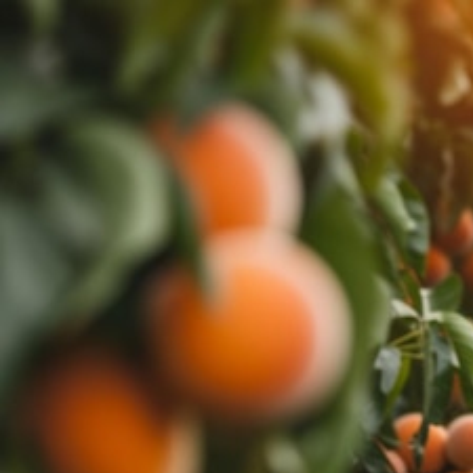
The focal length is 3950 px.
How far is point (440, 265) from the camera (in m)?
7.684
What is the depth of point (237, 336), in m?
2.770
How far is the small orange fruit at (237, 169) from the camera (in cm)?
287.1
